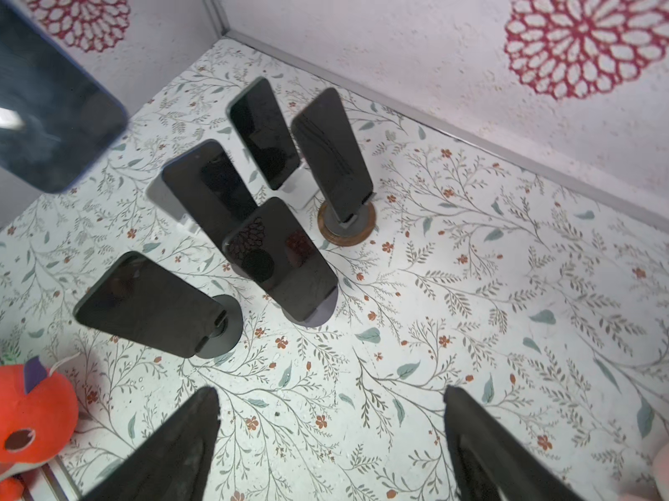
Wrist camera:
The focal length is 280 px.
> What's the camera's distance to the spot at pixel (355, 404)?
355 millimetres
> Estimate depth: the spot at pixel (539, 62).
380 millimetres
> In this picture, how far from the camera is the spot at pixel (305, 463)?
338 millimetres
> Tell me the distance from the viewpoint to the spot at pixel (549, 294).
378 millimetres
> What's the camera depth reading for the spot at pixel (229, 246)?
252 millimetres
> Give me the direct distance from the spot at pixel (549, 294) to the spot at pixel (229, 246).
405 millimetres
> Find the distance between the spot at pixel (328, 223) and the camera.
441 millimetres
